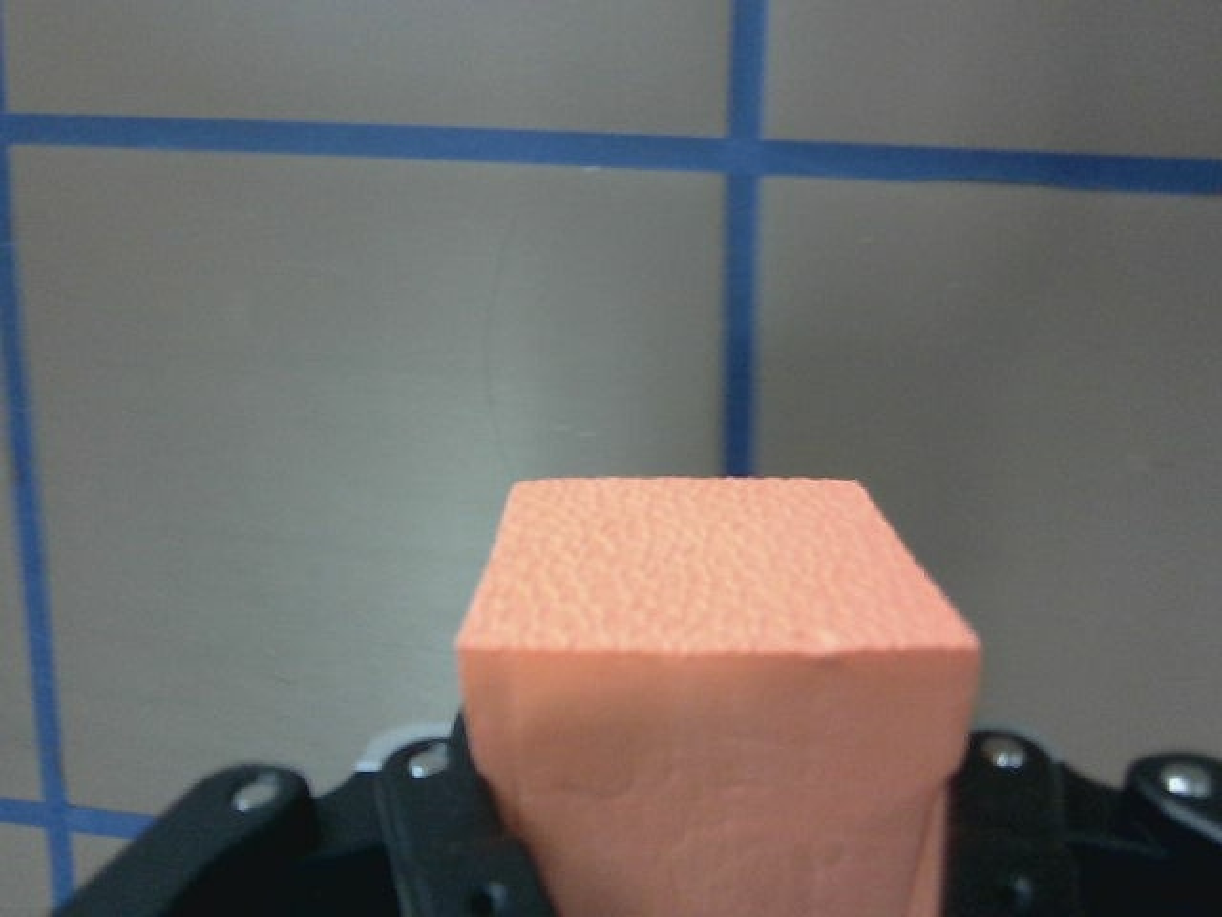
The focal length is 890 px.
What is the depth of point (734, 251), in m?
0.254
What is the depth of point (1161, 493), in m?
0.249
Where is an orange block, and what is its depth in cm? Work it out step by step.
Pixel: (718, 677)
Edge pixels: (464, 697), (972, 697)
Apparent size = 972 − 464 = 508 px
Real size ≈ 5.7 cm
Depth = focal length × real size ÷ apparent size = 890 × 5.7 ÷ 508 = 10.0 cm
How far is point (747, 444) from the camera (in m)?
0.262
